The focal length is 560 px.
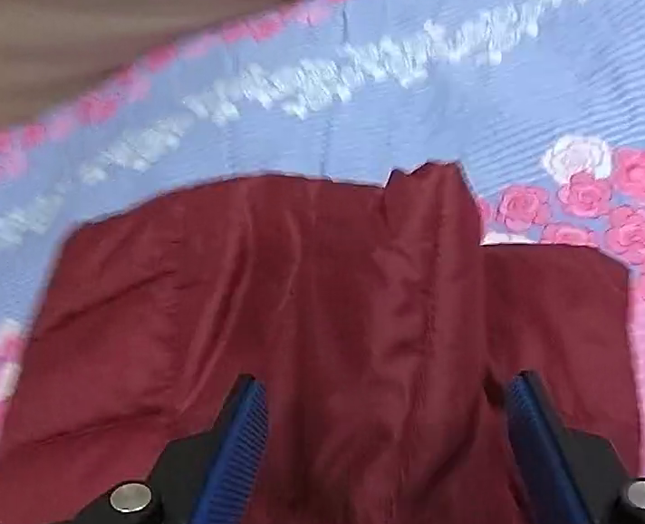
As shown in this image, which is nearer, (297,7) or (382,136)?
(382,136)

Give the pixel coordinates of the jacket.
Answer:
[329,330]

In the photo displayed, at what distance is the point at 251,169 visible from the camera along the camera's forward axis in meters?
0.389

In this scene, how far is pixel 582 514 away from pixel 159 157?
1.416 feet

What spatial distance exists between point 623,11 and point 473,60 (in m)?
0.115

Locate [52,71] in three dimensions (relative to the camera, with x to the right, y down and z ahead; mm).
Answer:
(-304, -206, 540)

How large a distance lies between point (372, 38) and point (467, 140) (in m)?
0.147

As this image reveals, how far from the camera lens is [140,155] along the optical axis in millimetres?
461

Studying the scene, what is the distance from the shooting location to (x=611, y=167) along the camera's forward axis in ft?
0.897

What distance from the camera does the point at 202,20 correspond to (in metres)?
0.506

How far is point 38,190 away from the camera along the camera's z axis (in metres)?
0.540

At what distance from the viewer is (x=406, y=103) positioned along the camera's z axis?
370mm

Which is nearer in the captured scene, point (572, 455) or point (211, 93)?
point (572, 455)

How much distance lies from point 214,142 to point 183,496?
367 mm

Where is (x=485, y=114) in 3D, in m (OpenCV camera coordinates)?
(0.102, -0.094, 0.335)

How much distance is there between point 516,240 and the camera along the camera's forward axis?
27.7 centimetres

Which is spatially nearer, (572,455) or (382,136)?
(572,455)

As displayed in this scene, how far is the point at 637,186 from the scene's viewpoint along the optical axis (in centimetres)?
26.1
